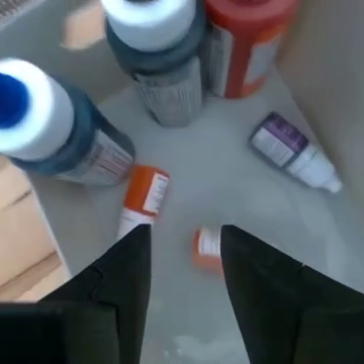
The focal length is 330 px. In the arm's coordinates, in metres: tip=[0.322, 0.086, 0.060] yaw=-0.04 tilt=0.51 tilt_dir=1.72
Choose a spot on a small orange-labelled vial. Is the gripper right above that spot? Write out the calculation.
Small orange-labelled vial: pixel (208, 248)
Spot straight below the gripper: (191, 240)
Offset right in the image ≈ 0.009 m
Offset up in the image ≈ -0.004 m
Image right, in the arm's axes = (cos(yaw), sin(yaw)) = (cos(-0.04), sin(-0.04)) = (0.999, -0.040)
Image up, in the arm's axes = (-sin(yaw), cos(yaw)) = (0.040, 0.999)
Move = offset right × image right + offset up × image up = 0.009 × (0.999, -0.040) + (-0.004) × (0.040, 0.999) = (0.009, -0.004) m
New position = tip + move = (0.322, 0.086) + (0.009, -0.004) = (0.331, 0.082) m
Distance to move = √(0.009² + (-0.004)²) = 0.010 m
Lined up (within 0.02 m)? 0.010 < 0.02, so yes
